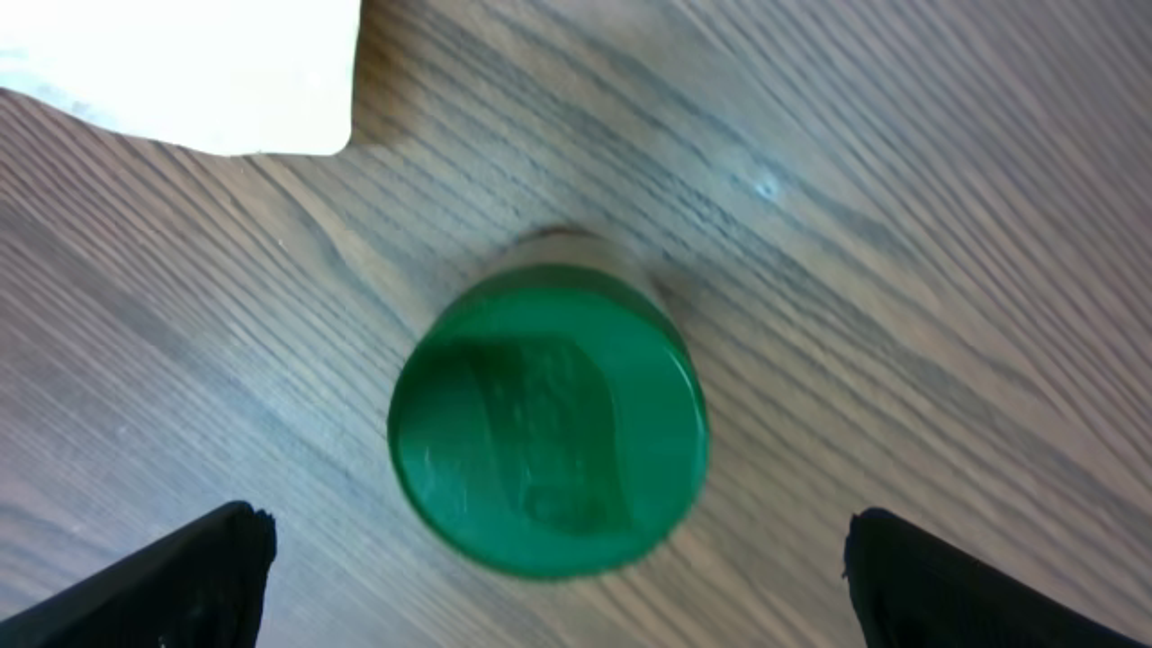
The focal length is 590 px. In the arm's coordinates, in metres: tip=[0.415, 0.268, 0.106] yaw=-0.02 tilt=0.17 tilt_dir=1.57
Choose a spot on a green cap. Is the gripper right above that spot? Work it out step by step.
Green cap: at (549, 425)
Spot straight below the gripper: (571, 471)
Gap right in the image ≈ -0.004 m
Gap up in the image ≈ 0.010 m
Image right, in the arm's axes = (cos(yaw), sin(yaw)) = (cos(-0.02), sin(-0.02)) = (1.000, -0.020)
Image up, in the arm's axes = (-sin(yaw), cos(yaw)) = (0.020, 1.000)
Move = gap right * image right + gap up * image up = -0.004 * (1.000, -0.020) + 0.010 * (0.020, 1.000) = (-0.004, 0.010) m
Goal = tip + move = (0.415, 0.268) + (-0.004, 0.010) = (0.411, 0.278) m
Distance to move = sqrt((-0.004)^2 + 0.010^2) = 0.011 m
Lined up (within 0.02 m)? 0.011 < 0.02, so yes
